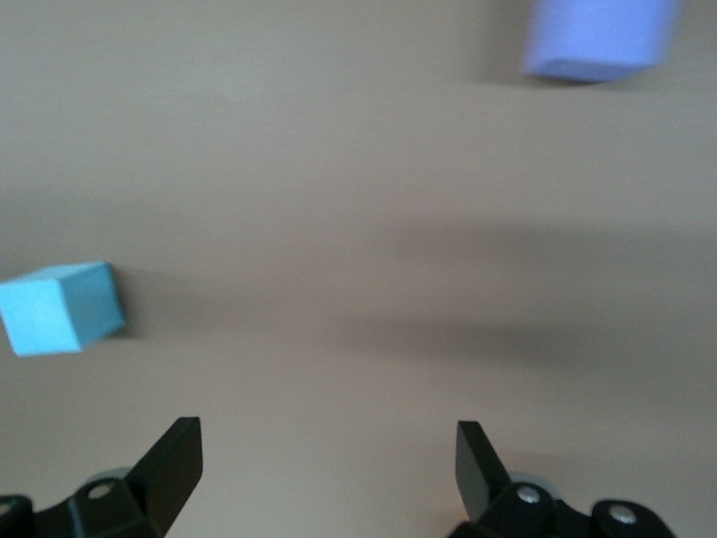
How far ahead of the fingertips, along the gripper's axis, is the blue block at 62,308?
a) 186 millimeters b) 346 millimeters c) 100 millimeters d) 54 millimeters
a
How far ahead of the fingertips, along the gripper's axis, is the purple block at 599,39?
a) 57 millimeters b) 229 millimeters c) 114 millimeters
c
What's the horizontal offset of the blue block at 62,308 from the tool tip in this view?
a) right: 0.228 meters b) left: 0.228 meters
b
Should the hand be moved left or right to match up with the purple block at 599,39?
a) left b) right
b
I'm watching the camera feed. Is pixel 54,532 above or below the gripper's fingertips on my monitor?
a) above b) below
b
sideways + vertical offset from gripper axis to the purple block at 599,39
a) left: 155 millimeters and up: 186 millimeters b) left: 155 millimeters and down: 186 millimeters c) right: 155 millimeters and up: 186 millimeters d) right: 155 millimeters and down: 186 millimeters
c
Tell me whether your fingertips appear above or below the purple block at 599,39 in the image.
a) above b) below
b
